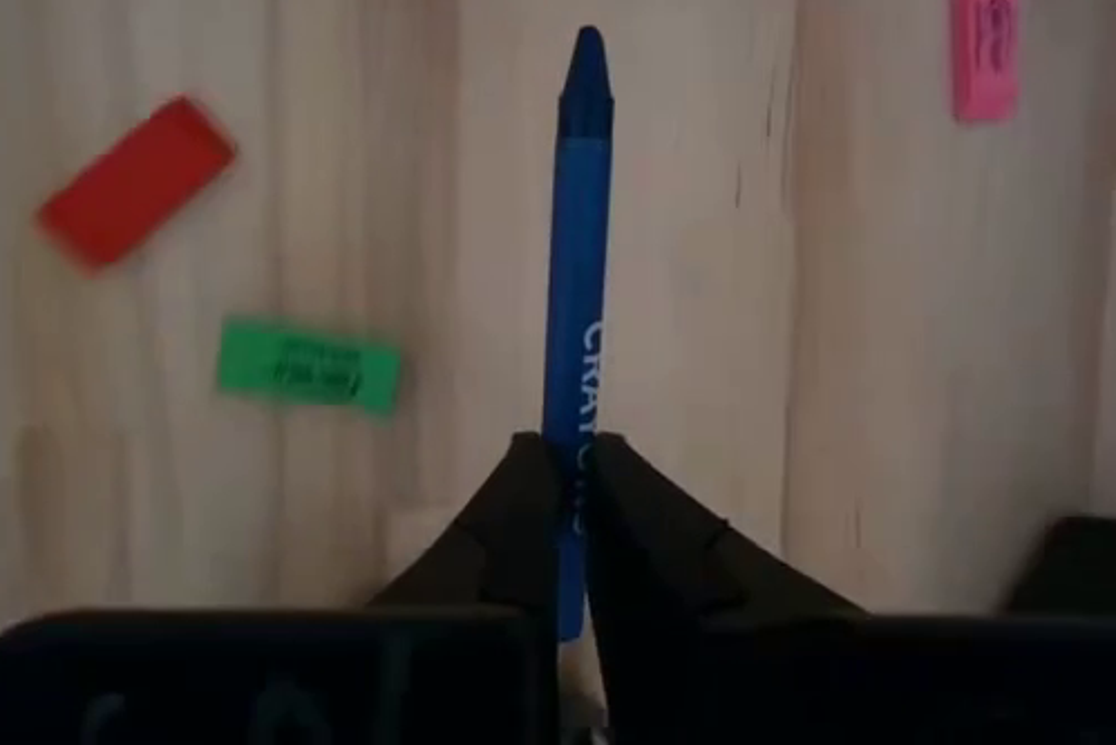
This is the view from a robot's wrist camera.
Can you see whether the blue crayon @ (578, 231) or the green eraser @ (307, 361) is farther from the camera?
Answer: Looks like the green eraser.
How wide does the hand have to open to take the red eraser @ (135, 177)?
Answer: I'd estimate 2.2 cm.
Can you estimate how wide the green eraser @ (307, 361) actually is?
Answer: It's about 2.1 cm across.
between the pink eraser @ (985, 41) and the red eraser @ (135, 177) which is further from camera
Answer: The pink eraser lies farther out.
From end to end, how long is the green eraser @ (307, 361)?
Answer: That's around 4.9 cm.
